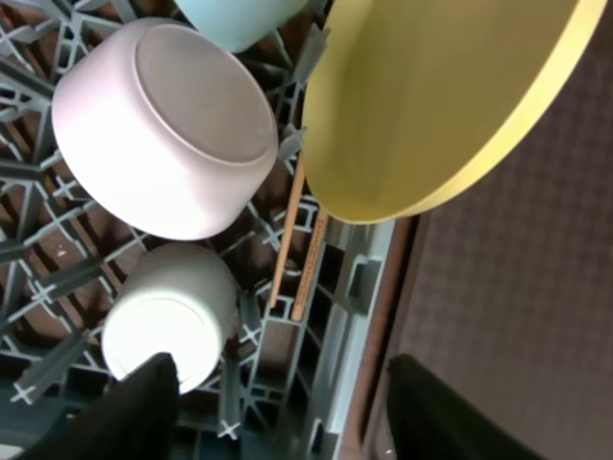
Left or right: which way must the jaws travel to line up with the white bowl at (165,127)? left
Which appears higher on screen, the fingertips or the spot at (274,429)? the fingertips
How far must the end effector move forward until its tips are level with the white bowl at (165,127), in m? 0.106
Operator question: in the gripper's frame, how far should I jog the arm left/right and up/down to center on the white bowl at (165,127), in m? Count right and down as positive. -0.047, -0.034
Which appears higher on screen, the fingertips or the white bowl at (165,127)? the white bowl at (165,127)
